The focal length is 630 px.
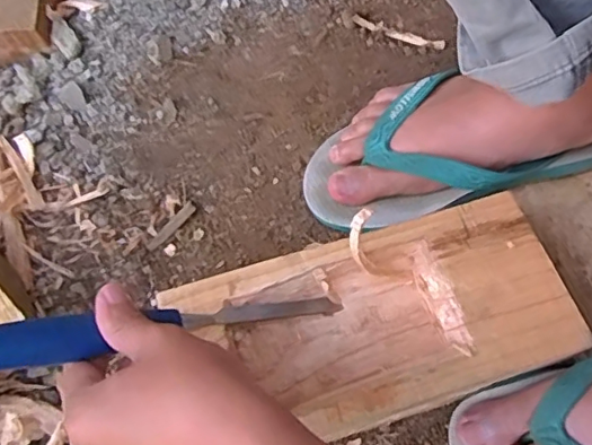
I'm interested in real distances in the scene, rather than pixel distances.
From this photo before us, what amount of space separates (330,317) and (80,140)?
0.257m

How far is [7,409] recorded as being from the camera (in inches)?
16.85

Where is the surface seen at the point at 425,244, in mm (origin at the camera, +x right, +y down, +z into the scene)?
(89, 15, 429)

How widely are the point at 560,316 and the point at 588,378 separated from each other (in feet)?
0.139

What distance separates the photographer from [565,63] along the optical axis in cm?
34.4

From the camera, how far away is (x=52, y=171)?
1.691 feet

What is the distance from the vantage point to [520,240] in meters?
0.423

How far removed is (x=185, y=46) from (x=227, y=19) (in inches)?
1.78

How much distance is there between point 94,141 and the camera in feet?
1.724

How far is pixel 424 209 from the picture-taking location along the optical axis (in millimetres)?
481

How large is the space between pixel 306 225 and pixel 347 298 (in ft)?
0.250

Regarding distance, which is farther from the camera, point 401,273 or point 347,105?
point 347,105

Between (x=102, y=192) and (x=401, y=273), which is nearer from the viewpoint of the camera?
(x=401, y=273)

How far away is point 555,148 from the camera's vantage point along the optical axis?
0.448m

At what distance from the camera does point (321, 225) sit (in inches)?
19.44

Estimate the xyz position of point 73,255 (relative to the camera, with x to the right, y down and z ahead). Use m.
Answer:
(-0.168, 0.025, 0.479)

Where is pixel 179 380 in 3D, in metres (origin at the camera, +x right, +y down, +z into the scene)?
(-0.052, 0.071, 0.284)

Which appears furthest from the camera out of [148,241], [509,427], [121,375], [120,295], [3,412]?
[148,241]

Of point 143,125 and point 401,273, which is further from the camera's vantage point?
point 143,125

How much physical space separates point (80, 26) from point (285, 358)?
33.6 centimetres

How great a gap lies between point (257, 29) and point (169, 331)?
13.28 inches

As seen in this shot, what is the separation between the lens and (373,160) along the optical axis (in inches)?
18.49

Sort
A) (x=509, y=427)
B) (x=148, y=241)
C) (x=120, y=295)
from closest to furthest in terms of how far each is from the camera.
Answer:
1. (x=120, y=295)
2. (x=509, y=427)
3. (x=148, y=241)
